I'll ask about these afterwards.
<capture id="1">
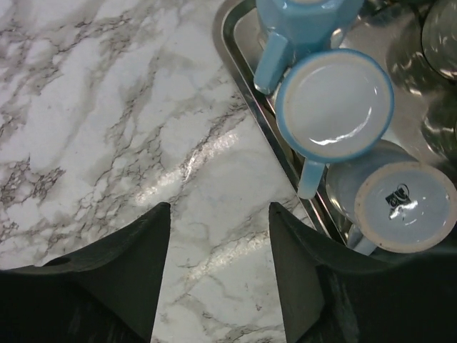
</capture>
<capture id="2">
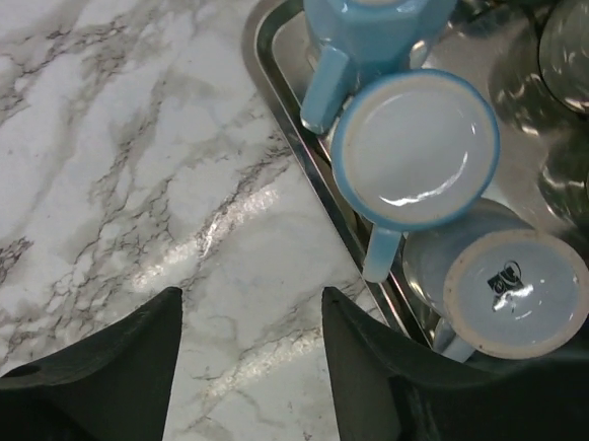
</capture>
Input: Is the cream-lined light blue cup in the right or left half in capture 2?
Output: right
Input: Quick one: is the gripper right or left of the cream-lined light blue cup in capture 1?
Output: left
